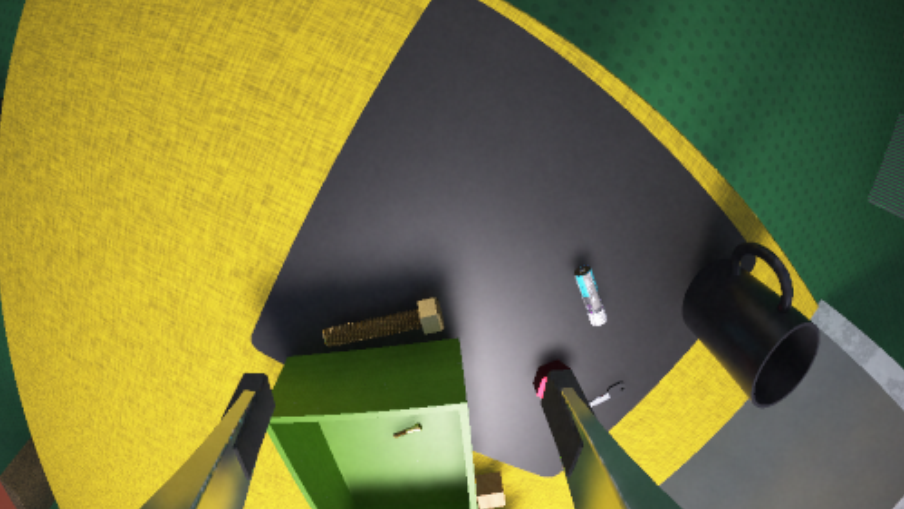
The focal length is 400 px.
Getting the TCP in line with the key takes 0.199 metres right and 0.156 metres down.
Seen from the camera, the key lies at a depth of 0.340 metres.
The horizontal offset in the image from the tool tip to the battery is 0.142 metres right.
